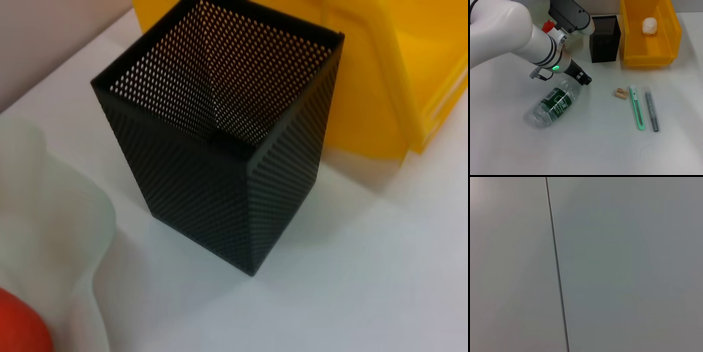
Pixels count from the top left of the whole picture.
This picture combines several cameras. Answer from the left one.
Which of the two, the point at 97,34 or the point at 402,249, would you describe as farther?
the point at 97,34

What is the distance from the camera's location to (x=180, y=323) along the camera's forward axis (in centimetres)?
23.1

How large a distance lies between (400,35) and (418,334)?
0.685ft

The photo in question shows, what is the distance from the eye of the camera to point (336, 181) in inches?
10.52

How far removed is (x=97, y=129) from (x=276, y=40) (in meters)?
0.152

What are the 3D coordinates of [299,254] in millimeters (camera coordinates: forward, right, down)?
(245, 39, 42)

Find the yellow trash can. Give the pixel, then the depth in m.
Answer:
(380,74), 0.201 m

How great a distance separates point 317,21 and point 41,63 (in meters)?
0.214

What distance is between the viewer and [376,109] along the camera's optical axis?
224mm

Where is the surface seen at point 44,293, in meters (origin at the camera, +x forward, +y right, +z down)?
(0.240, -0.099, 0.062)

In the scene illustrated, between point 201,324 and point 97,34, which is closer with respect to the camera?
point 201,324

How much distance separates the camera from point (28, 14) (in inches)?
11.66

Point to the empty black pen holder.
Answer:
[220, 146]

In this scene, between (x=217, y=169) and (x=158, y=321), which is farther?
(x=158, y=321)

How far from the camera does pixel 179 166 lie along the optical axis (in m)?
0.183

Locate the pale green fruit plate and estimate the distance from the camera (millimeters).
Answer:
[51, 212], 232 millimeters

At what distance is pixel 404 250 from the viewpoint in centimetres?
24.2

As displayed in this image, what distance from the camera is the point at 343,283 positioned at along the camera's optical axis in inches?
9.25

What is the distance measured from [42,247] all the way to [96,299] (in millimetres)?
43

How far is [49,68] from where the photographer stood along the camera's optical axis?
332 mm
